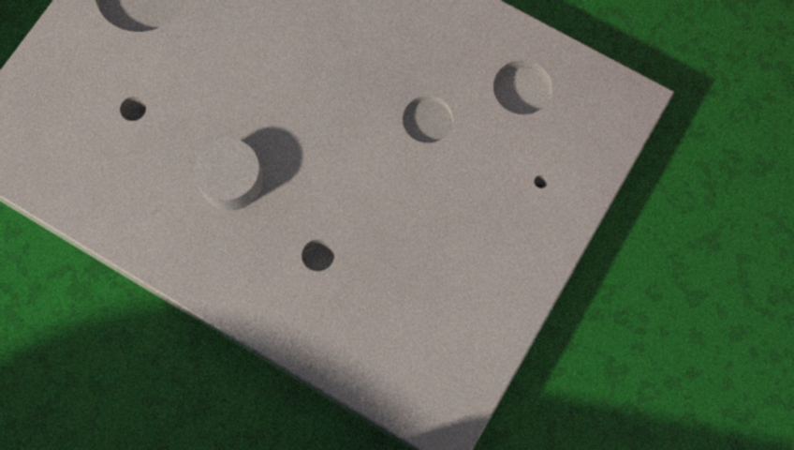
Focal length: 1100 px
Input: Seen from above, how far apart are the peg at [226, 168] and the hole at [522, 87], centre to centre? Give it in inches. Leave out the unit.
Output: 3.7
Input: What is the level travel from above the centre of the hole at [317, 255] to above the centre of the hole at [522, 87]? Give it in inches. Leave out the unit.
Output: 3.3
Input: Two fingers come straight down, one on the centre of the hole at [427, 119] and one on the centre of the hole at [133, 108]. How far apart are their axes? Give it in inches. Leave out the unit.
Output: 3.6
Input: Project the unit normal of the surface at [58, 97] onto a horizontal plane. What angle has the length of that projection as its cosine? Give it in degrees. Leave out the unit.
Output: 90
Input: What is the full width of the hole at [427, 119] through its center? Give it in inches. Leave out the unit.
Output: 0.6
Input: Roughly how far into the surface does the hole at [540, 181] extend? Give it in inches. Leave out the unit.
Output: 0.3
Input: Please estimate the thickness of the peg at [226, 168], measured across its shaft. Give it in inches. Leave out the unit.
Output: 0.8
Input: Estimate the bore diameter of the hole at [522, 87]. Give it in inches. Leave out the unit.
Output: 0.7
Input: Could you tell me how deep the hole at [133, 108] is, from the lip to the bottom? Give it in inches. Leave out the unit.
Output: 0.4
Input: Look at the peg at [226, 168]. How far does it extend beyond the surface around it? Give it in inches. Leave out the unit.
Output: 0.4
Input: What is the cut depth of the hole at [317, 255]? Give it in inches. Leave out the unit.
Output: 0.4
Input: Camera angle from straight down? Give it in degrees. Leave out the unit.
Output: 16
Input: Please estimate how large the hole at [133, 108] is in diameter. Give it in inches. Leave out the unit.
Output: 0.3
